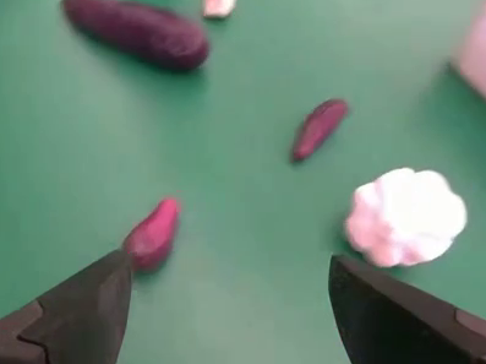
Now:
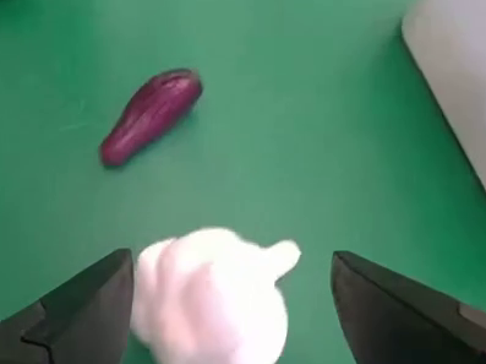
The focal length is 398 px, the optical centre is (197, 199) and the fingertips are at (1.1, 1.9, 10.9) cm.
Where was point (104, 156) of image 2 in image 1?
[296, 156]
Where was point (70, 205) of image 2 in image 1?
[280, 188]
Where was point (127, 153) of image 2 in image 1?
[309, 154]
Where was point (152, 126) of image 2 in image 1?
[321, 135]
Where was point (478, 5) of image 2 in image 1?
out of view
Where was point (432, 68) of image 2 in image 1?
out of view
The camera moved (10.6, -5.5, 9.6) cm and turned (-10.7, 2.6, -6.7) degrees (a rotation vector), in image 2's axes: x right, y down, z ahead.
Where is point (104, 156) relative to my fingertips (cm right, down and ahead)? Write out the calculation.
In image 1: (296, 156)
Lens distortion: small
With the camera's turn undone = (296, 156) rotated by (10.7, -2.6, 6.7) degrees = (289, 91)
Disparity in x = 289 - 104 = 185 px
Pixels from centre = 289 - 197 = 92 px
Depth = (focal length * move right - pixels from centre * move ahead) / disparity = (398 * 10.6 - 92 * 9.6) / 185 = (4218.8 - 883.2) / 185 = 3335.6 / 185 = 18.0 cm
Right of the camera = (x - centre x) * depth / focal length = (104 - 197) * 18.0 / 398 = -4.2 cm
Down from the camera = (y - centre y) * depth / focal length = (156 - 199) * 18.0 / 398 = -1.9 cm
Offset = (right, down, depth) - fingertips = (-4.2, -1.9, 18.0) - (1.1, 1.9, 10.9) = (-5.3, -3.8, 7.1) cm
Between the fingers? no
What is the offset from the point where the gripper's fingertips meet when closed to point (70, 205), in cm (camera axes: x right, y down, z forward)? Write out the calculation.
In image 1: (280, 188)
Lens distortion: small
With the camera's turn undone = (280, 188) rotated by (10.7, -2.6, 6.7) degrees = (268, 122)
Disparity in x = 268 - 70 = 198 px
Pixels from centre = 268 - 197 = 71 px
Depth = (focal length * move right - pixels from centre * move ahead) / disparity = (398 * 10.6 - 71 * 9.6) / 198 = (4218.8 - 681.6) / 198 = 3537.2 / 198 = 17.9 cm
Right of the camera = (x - centre x) * depth / focal length = (70 - 197) * 17.9 / 398 = -5.7 cm
Down from the camera = (y - centre y) * depth / focal length = (205 - 199) * 17.9 / 398 = 0.3 cm
Offset = (right, down, depth) - fingertips = (-5.7, 0.3, 17.9) - (1.1, 1.9, 10.9) = (-6.8, -1.6, 7.0) cm
Between the fingers? no
